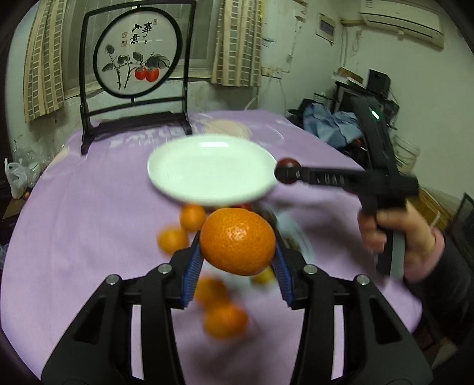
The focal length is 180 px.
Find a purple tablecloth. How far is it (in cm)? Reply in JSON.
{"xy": [89, 207], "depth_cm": 23.9}
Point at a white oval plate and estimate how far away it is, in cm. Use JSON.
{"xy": [212, 170], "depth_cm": 37.0}
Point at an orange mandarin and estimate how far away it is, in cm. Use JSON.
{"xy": [238, 240], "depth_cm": 9.9}
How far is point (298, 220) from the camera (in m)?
0.286
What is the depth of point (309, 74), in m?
1.278
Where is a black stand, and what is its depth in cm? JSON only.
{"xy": [136, 65], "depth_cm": 38.1}
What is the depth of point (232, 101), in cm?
120.9
